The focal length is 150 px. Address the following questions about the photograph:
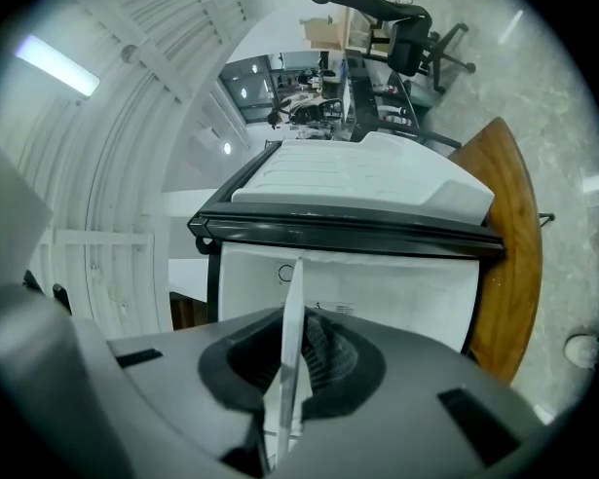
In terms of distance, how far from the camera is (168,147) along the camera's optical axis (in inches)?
46.42

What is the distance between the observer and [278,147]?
37.3 cm

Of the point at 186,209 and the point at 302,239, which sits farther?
the point at 186,209

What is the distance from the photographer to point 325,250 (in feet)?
0.575

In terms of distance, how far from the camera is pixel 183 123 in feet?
4.000

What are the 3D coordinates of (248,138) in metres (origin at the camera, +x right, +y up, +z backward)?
(-2.581, 5.238, -6.499)

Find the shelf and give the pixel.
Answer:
[289, 351]

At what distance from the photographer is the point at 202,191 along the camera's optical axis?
3.543ft

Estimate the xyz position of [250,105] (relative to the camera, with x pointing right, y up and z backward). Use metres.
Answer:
(-2.121, 6.024, -5.036)

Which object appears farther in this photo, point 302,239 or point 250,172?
point 250,172

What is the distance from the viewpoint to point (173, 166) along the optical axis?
1282mm

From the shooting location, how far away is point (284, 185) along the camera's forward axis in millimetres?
208

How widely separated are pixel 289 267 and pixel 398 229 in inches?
11.81

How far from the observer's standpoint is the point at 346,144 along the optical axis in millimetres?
357

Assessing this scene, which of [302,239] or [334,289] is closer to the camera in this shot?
[302,239]

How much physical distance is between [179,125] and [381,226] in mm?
2311

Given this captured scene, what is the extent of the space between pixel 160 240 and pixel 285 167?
1.803 m

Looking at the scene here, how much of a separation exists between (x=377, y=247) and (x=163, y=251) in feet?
6.506
